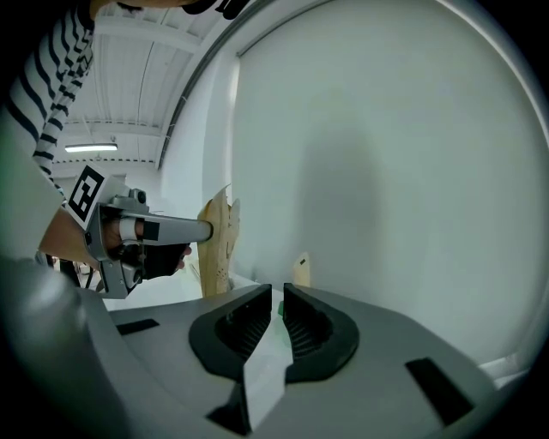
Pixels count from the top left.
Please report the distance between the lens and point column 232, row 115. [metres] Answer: About 0.682 m.
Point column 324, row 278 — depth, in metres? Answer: The depth is 0.381 m.
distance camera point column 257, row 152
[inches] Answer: Its depth is about 21.5 in.
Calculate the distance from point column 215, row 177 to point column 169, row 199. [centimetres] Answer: They're about 105.1 cm apart.
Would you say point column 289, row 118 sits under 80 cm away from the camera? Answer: Yes
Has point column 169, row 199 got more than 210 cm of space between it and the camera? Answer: No
